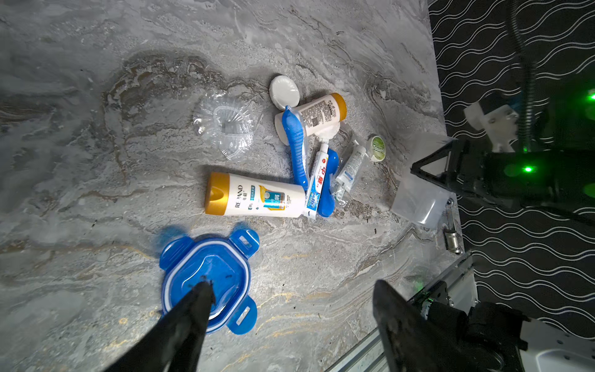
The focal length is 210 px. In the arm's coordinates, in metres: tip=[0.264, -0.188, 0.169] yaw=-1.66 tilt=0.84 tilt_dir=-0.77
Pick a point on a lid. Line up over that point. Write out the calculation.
Lid: pixel (192, 258)
Where the gripper would land: (211, 246)
Gap right in the image ≈ -0.017 m
Gap up in the image ≈ -0.009 m
Image right, in the arm's axes = (cos(yaw), sin(yaw)) = (cos(-1.66), sin(-1.66)) = (-0.089, -0.996)
Image up, in the arm's axes = (-sin(yaw), cos(yaw)) = (0.996, -0.089)
Move = gap right · image right + gap up · image up = -0.017 · (-0.089, -0.996) + (-0.009) · (0.996, -0.089) = (-0.007, 0.018) m
New position = tip + move = (0.264, -0.188) + (-0.007, 0.018) = (0.257, -0.170) m
Distance to move = √((-0.007)² + 0.018²) = 0.019 m
Lined up to begin with (within 0.02 m)? 0.019 < 0.02, so yes
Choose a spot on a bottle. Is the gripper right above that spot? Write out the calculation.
Bottle: pixel (257, 194)
Where the gripper would land: (211, 246)
Gap right in the image ≈ 0.044 m
Gap up in the image ≈ 0.052 m
Image right, in the arm's axes = (cos(yaw), sin(yaw)) = (cos(-1.66), sin(-1.66)) = (-0.089, -0.996)
Image up, in the arm's axes = (-sin(yaw), cos(yaw)) = (0.996, -0.089)
Move = gap right · image right + gap up · image up = 0.044 · (-0.089, -0.996) + 0.052 · (0.996, -0.089) = (0.048, -0.048) m
New position = tip + move = (0.264, -0.188) + (0.048, -0.048) = (0.312, -0.236) m
Distance to move = √(0.048² + (-0.048)²) = 0.068 m
Lined up (within 0.02 m)? 0.068 ≥ 0.02, so no
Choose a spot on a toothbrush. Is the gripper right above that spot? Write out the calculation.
Toothbrush: pixel (298, 144)
Where the gripper would land: (211, 246)
Gap right in the image ≈ 0.093 m
Gap up in the image ≈ 0.112 m
Image right, in the arm's axes = (cos(yaw), sin(yaw)) = (cos(-1.66), sin(-1.66)) = (-0.089, -0.996)
Image up, in the arm's axes = (-sin(yaw), cos(yaw)) = (0.996, -0.089)
Move = gap right · image right + gap up · image up = 0.093 · (-0.089, -0.996) + 0.112 · (0.996, -0.089) = (0.103, -0.103) m
New position = tip + move = (0.264, -0.188) + (0.103, -0.103) = (0.367, -0.291) m
Distance to move = √(0.103² + (-0.103)²) = 0.146 m
Lined up (within 0.02 m)? 0.146 ≥ 0.02, so no
